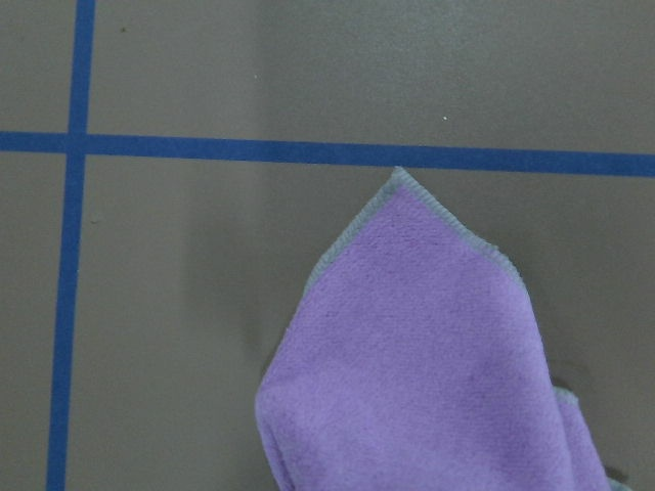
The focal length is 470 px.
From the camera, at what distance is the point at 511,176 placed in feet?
0.705

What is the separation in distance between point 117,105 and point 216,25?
2.46 inches

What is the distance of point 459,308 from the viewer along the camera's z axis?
20.5 cm

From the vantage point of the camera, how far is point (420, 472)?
0.190 metres

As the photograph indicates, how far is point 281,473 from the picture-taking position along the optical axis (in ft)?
0.683

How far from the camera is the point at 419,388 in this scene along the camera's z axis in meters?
0.201

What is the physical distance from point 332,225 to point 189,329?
0.280 ft

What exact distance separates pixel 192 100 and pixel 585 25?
7.26 inches

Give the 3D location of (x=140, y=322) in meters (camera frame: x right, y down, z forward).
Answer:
(-0.092, 0.038, 0.231)

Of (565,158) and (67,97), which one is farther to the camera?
(67,97)

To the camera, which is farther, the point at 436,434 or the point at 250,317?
the point at 250,317

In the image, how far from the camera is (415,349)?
0.205 meters

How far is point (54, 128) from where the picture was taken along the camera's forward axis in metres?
0.235

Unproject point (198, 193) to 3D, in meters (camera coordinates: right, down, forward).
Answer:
(-0.063, -0.024, 0.228)

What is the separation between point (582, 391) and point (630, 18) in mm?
168

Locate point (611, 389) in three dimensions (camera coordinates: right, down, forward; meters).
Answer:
(0.126, 0.065, 0.211)

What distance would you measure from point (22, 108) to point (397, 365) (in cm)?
22.2

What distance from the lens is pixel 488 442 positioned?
0.622ft

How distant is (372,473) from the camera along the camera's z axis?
19.2 centimetres

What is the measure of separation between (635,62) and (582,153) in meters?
0.046
